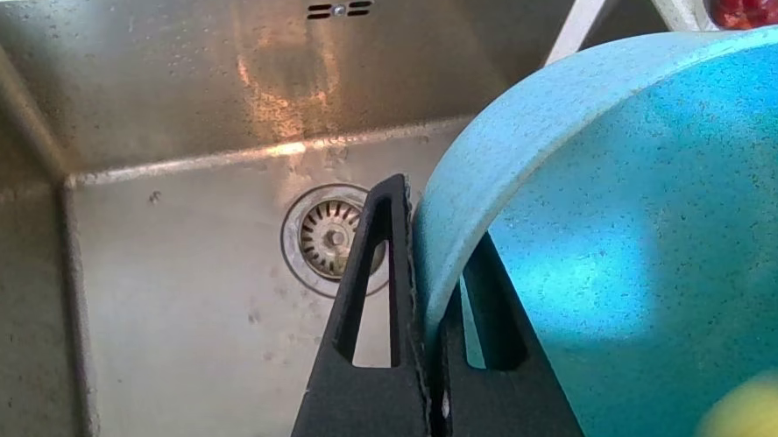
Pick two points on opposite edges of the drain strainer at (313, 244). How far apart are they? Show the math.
Physical size ≈ 9.2 cm
Edges: (302, 282), (333, 185)
Size in the image = sqrt((333 - 302)^2 + (282 - 185)^2) = 102 px
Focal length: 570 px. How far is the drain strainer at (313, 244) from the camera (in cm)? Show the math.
Distance from the camera = focal length * physical size / size in the image = 570 * 9.2 / 102 = 51.4 cm
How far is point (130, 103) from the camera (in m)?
0.41
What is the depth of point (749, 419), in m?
0.14
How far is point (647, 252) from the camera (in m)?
0.15
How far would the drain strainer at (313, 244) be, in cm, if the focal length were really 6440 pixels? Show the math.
Distance from the camera = focal length * physical size / size in the image = 6440 * 9.2 / 102 = 580.9 cm
